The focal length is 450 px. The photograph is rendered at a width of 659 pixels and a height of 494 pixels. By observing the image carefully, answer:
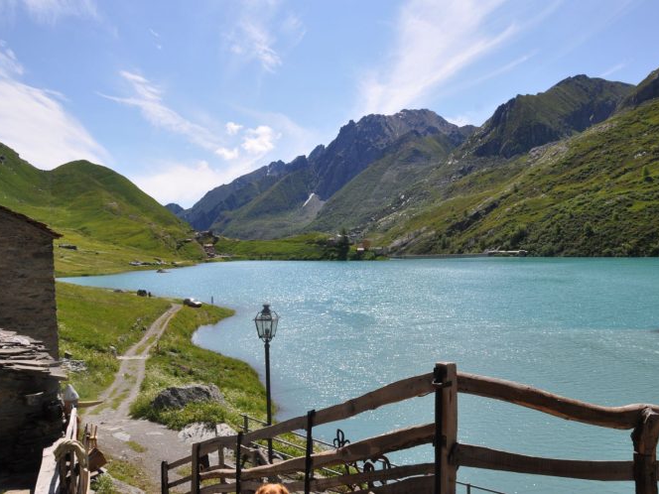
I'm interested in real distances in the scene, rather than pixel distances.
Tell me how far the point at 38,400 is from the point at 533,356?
44.4 meters

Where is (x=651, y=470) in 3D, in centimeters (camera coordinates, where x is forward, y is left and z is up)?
(387, -279, -194)

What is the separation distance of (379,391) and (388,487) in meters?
1.20

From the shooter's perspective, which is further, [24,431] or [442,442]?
[24,431]

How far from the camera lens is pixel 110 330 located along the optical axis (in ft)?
170

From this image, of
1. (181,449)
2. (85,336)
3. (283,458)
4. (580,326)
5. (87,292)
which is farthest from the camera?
(87,292)

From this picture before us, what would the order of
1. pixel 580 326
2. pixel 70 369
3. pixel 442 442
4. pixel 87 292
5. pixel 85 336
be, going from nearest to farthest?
pixel 442 442 < pixel 70 369 < pixel 85 336 < pixel 580 326 < pixel 87 292

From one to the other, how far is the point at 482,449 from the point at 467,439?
26.6 meters

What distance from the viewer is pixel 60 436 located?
13320mm

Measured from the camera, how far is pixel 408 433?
5111mm

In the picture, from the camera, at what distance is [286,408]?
120 ft

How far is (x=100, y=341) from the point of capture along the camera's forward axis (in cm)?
4397

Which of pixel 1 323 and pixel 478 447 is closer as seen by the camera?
pixel 478 447

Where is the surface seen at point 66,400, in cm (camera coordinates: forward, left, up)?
(1667, 985, -577)

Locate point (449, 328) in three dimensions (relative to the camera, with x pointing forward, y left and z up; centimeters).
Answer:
(6016, -1613, -1106)

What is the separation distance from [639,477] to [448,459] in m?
1.62

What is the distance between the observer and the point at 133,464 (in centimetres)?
1946

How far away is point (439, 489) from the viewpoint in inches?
174

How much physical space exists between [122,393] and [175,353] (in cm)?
1538

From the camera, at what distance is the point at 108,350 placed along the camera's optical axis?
42546 mm

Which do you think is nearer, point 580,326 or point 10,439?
point 10,439

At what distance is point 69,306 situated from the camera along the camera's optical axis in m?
57.2

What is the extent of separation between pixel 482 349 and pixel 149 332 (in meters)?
41.1
